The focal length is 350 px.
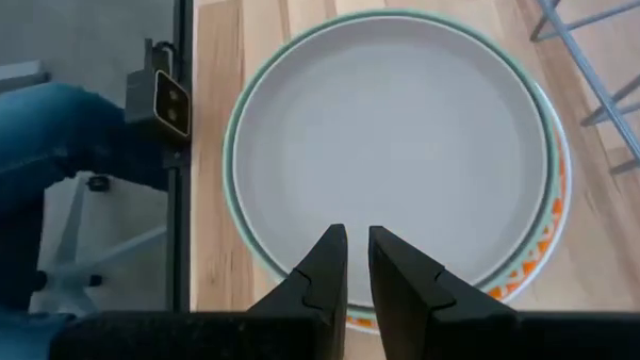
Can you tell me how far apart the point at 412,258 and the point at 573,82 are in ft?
0.864

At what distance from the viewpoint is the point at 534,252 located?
185 millimetres

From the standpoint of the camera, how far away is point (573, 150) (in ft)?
0.795

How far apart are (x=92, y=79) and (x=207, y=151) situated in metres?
1.250

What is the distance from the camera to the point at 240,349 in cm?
3.5

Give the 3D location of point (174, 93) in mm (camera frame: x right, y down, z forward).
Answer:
(-117, -69, 277)

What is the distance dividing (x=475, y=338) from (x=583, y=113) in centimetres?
27.7

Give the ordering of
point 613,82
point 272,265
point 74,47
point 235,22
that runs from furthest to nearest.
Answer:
point 74,47
point 235,22
point 613,82
point 272,265

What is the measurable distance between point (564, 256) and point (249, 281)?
0.221 meters

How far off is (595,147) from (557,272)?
3.76 inches

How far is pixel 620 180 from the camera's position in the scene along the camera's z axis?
23.1cm

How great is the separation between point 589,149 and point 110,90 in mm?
1388

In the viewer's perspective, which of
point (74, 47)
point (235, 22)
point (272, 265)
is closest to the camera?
point (272, 265)

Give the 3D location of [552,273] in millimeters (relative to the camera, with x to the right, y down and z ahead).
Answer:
(155, 62, 223)

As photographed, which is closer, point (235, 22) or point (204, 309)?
point (204, 309)

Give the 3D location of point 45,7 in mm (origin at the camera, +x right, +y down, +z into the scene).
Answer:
(-1112, -696, 1407)

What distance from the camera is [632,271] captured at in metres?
0.215

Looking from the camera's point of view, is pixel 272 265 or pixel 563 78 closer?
pixel 272 265

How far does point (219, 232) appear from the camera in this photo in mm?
272

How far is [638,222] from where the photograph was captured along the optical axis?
8.75 inches

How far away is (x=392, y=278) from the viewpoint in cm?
7.9

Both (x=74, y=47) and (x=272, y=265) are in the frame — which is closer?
(x=272, y=265)

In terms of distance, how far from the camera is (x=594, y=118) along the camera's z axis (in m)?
0.245
